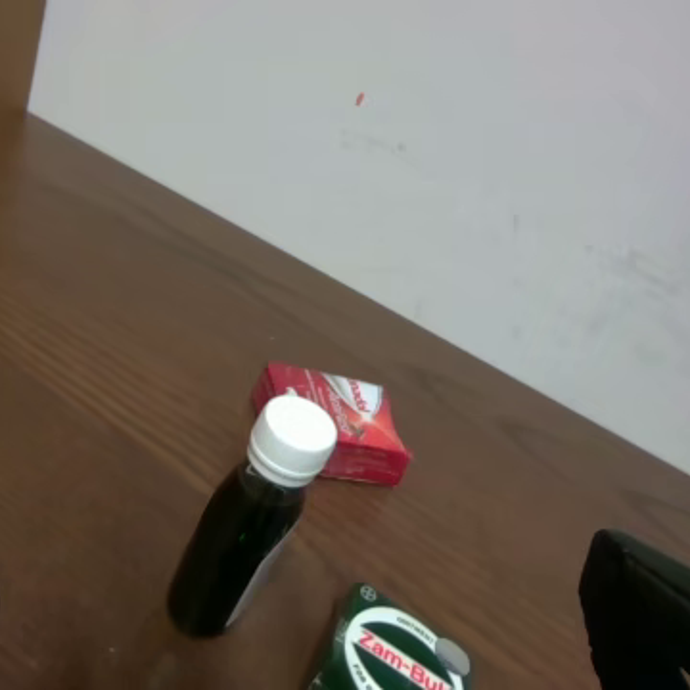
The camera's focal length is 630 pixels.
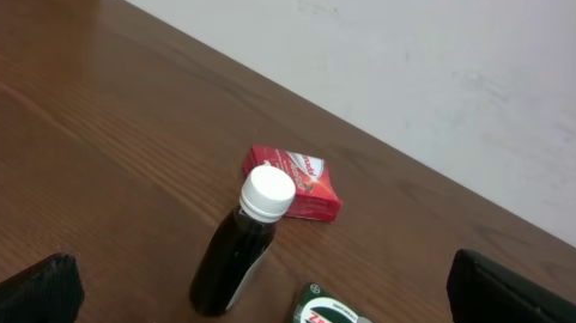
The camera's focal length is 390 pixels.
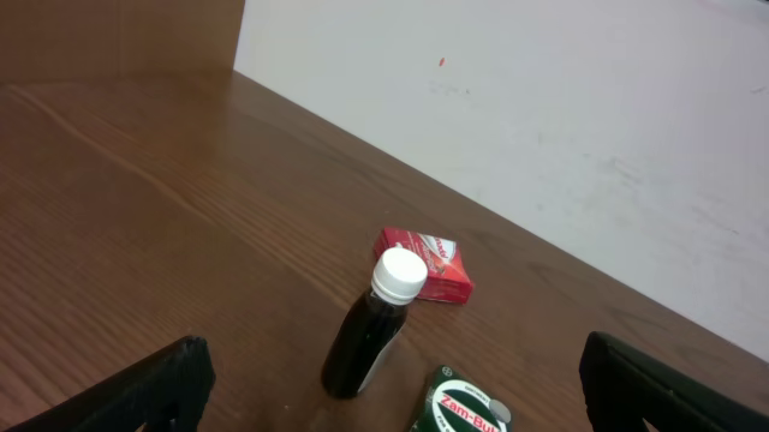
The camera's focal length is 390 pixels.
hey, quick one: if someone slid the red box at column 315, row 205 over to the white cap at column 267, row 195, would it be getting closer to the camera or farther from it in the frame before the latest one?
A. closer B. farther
A.

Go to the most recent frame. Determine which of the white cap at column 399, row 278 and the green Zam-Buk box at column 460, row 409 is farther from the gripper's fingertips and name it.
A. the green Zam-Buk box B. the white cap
A.

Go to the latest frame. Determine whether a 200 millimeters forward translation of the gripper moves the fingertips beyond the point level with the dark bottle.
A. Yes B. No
A.

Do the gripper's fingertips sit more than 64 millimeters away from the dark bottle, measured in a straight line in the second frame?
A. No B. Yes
B.

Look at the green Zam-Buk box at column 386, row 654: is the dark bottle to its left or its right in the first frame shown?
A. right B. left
B.

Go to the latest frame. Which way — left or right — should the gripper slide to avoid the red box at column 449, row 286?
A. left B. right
A.

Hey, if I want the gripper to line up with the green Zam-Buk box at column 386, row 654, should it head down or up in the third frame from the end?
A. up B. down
B.

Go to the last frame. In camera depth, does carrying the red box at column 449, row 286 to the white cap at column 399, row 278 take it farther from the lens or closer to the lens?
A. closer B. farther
A.

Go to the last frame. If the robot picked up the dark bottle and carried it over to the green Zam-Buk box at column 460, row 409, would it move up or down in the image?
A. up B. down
B.

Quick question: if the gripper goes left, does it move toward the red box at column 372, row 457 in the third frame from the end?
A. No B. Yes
A.

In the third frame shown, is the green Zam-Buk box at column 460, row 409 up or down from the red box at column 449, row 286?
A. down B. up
A.

